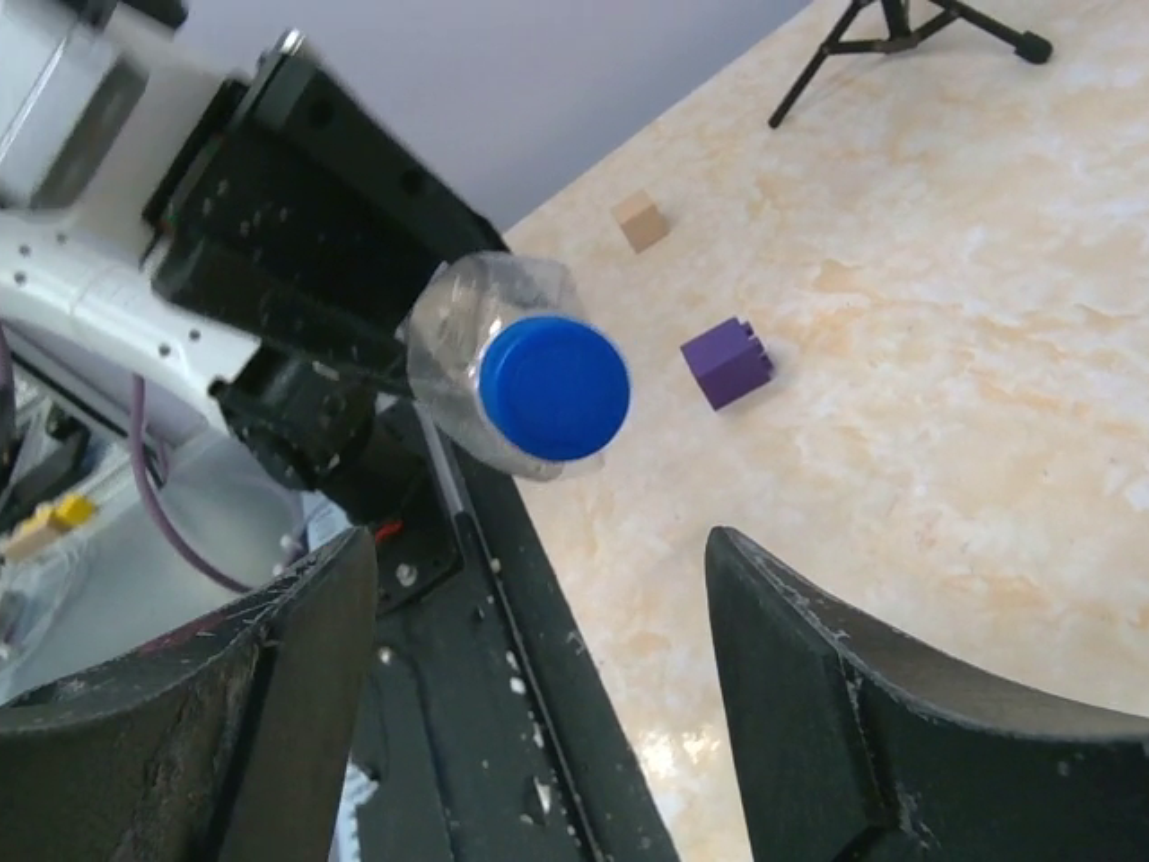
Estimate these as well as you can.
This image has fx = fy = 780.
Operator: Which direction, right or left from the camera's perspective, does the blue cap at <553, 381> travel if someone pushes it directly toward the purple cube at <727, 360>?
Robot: right
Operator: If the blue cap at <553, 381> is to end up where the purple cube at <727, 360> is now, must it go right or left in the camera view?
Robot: right
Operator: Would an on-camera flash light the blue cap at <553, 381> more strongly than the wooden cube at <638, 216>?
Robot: yes
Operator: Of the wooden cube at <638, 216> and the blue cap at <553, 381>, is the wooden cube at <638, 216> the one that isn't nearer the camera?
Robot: yes
